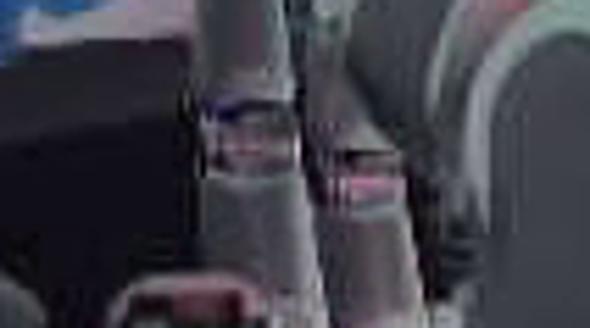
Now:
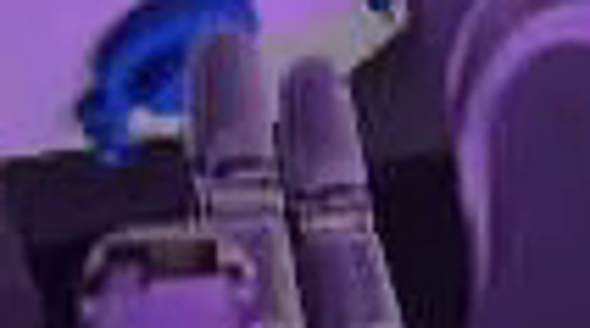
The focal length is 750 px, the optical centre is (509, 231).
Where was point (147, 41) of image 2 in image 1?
out of view
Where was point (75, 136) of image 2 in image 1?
out of view
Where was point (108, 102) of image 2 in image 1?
out of view
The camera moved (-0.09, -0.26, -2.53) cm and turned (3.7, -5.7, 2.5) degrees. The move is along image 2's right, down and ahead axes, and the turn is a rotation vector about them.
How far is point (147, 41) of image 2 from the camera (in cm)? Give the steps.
In image 1: out of view, so can't triangulate
Estimated depth ≈ 23.2 cm
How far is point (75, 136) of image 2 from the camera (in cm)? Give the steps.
In image 1: out of view, so can't triangulate
Estimated depth ≈ 28.1 cm
